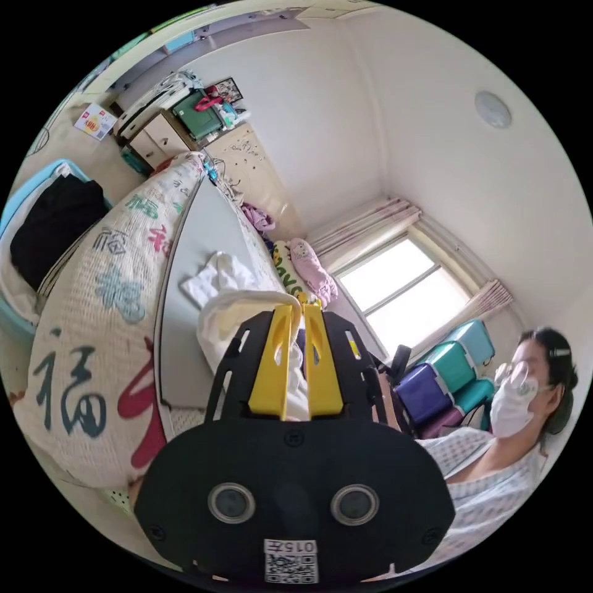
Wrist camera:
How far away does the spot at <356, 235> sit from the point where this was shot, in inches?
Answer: That's 99.1 in.
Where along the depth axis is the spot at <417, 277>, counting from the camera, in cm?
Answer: Looks like 225.4 cm.
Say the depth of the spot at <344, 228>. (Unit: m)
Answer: Around 2.640 m.
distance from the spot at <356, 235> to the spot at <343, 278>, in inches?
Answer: roughly 28.5 in
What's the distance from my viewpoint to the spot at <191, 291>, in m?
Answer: Somewhere near 0.320 m.
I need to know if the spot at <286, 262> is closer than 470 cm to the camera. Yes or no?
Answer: yes
